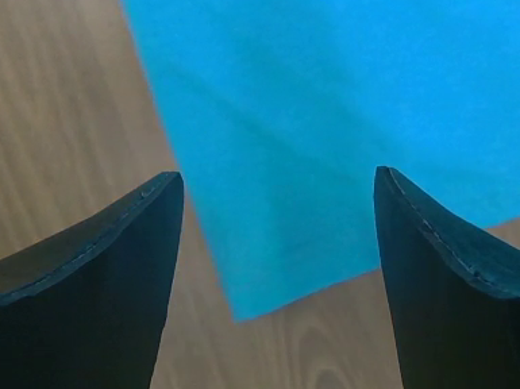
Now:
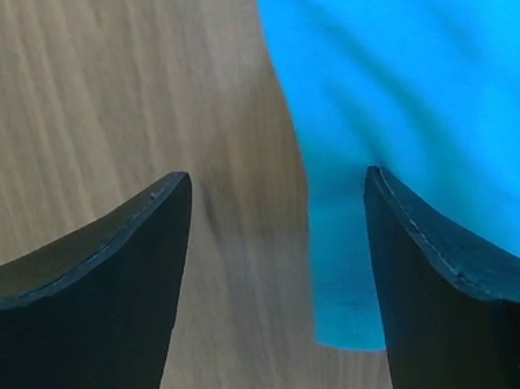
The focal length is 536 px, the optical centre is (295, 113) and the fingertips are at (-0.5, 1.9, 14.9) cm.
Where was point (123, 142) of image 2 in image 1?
[63, 195]
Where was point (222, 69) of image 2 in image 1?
[133, 136]
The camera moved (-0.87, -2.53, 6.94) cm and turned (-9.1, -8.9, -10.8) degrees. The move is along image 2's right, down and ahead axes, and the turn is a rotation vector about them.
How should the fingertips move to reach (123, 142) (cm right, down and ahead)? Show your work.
Match in image 1: (63, 195)
Lens distortion: small
With the camera's turn undone = (63, 195) rotated by (9.1, 8.9, 10.8) degrees = (154, 73)
Shift in y = 73 - 142 = -69 px
Pixels from centre = 73 - 113 = -40 px
Depth = (focal length · move down - pixels from centre · move ahead) / shift = (536 · (-2.53) - (-40) · 6.94) / (-69) = (-1356.08 - (-277.6)) / (-69) = -1078.48 / (-69) = 15.6 cm
Right of the camera = (x - centre x) · depth / focal length = (123 - 295) · 15.6 / 536 = -5.0 cm
Down from the camera = (y - centre y) · depth / focal length = (142 - 113) · 15.6 / 536 = 0.8 cm
Offset = (right, down, depth) - fingertips = (-5.0, 0.8, 15.6) - (-0.5, 1.9, 14.9) = (-4.5, -1.1, 0.7) cm
Between the fingers? maybe
